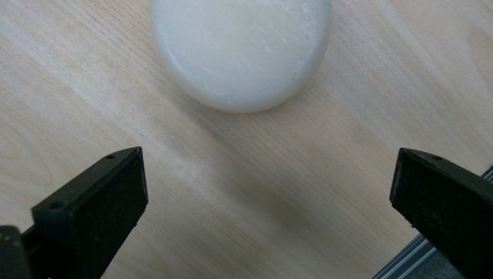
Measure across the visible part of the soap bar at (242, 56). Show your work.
Real size ≈ 6.1 cm
Opposite edges: (159, 56), (322, 56)
Size in the image = 322 − 159 = 163 px
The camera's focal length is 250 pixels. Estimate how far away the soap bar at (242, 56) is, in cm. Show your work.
Distance = focal length × real size / size in the image = 250 × 6.1 / 163 = 9.4 cm
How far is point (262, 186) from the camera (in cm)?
13.6
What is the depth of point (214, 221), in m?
0.140
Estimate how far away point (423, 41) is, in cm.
12.0
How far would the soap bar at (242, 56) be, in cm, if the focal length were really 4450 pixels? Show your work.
Distance = focal length × real size / size in the image = 4450 × 6.1 / 163 = 166.5 cm
